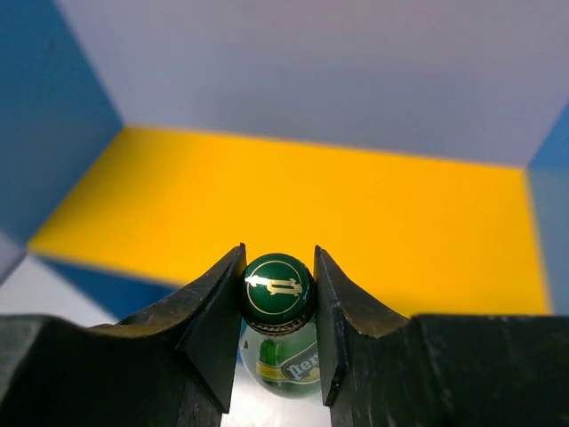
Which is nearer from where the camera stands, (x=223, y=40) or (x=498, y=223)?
(x=498, y=223)

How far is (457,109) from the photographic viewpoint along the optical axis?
448mm

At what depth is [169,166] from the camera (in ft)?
1.333

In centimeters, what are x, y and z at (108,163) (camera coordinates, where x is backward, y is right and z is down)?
(-42.0, -22.2, -5.8)

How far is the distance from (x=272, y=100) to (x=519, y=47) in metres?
0.314

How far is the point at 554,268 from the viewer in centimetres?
27.8

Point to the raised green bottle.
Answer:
[280,369]

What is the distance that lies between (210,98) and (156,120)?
0.455ft

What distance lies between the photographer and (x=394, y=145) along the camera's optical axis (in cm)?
52.2

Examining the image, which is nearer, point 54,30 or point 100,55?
point 54,30

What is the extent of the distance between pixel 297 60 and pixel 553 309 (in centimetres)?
39.1

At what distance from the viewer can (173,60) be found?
20.53 inches

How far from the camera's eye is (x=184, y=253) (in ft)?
1.096

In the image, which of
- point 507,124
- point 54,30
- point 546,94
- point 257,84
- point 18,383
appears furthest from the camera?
point 257,84

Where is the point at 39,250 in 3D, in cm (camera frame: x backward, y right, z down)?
(-35.1, -25.6, 3.9)

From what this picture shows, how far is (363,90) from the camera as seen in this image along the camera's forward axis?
46.8cm

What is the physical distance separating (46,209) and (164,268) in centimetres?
16.2

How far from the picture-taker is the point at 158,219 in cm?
36.1
